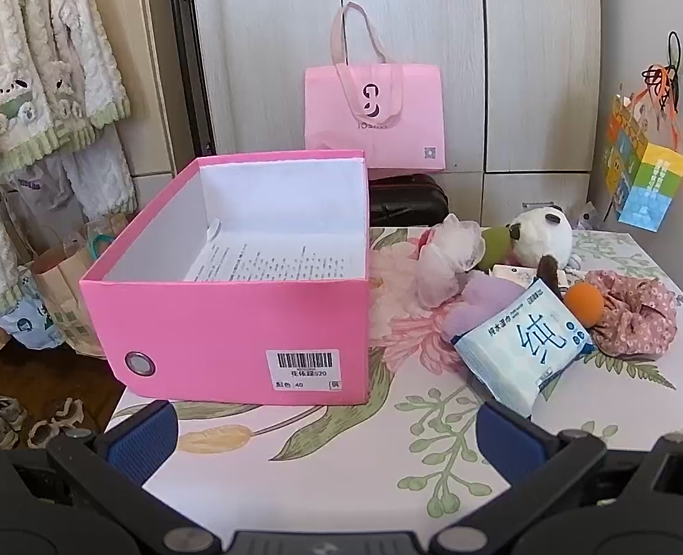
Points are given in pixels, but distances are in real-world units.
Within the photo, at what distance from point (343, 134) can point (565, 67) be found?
2.098ft

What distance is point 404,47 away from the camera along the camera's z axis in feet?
3.398

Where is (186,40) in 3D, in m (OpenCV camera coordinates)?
(-0.412, -0.650, 1.103)

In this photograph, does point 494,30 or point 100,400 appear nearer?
point 494,30

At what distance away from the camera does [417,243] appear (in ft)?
1.832

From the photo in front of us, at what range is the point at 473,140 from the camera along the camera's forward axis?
1162mm

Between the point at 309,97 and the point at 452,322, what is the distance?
0.799 metres

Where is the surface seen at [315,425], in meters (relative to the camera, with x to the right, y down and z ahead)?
(-0.018, 0.106, 0.323)

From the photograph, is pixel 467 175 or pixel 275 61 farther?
pixel 467 175

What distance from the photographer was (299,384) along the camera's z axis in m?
0.325

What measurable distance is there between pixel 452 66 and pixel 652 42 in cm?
51.9

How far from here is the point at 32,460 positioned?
76mm

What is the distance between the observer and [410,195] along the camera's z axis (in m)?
1.037

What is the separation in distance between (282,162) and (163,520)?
49.9cm

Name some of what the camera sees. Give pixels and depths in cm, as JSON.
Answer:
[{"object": "open pink cardboard box", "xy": [230, 342], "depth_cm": 30.8}]

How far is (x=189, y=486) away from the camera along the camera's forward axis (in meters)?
0.275

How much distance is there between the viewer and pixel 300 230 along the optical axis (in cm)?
57.1

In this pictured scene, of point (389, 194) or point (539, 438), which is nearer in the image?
point (539, 438)
